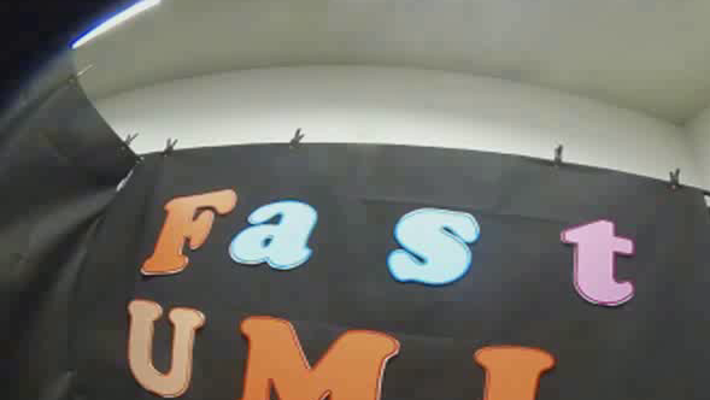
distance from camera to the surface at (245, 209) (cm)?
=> 104.1
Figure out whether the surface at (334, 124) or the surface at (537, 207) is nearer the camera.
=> surface at (537, 207)
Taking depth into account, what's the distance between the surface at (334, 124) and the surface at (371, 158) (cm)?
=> 115.8
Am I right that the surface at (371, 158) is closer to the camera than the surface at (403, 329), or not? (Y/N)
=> N
